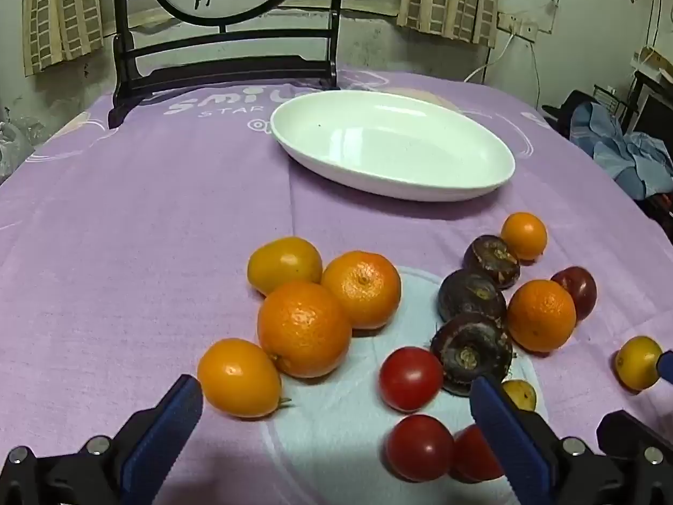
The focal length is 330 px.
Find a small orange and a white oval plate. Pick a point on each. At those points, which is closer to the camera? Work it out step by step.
Small orange: at (363, 279), depth ≈ 16.7 cm
White oval plate: at (393, 146), depth ≈ 33.7 cm
Compare the depths: 16.7 < 33.7
Closer to the camera: small orange
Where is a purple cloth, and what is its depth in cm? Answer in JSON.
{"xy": [91, 284], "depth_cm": 18.1}
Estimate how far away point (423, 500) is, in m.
0.12
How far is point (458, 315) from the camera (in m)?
0.16
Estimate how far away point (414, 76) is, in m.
0.54
